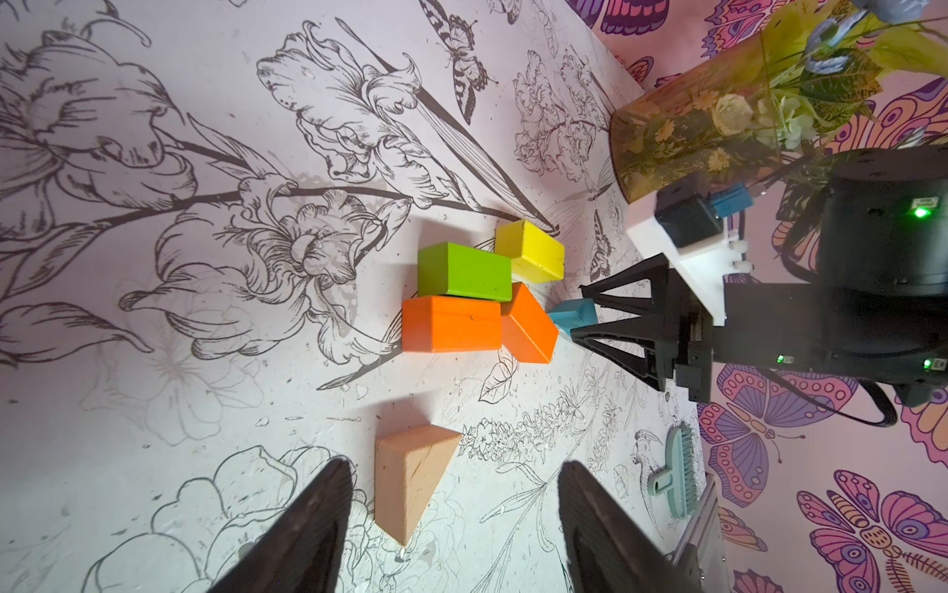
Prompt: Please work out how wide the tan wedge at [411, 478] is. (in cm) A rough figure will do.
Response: Approximately 4cm.

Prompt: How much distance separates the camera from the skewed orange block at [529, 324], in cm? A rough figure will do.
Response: Maybe 24cm.

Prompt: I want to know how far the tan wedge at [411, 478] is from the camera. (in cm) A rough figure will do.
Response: 16cm or so.

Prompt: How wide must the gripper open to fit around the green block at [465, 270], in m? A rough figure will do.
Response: Around 0.03m, I'd say.

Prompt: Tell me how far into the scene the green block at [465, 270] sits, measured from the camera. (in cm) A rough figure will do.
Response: Estimated at 20cm.

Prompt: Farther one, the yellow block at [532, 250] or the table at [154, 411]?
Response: The yellow block sits farther back.

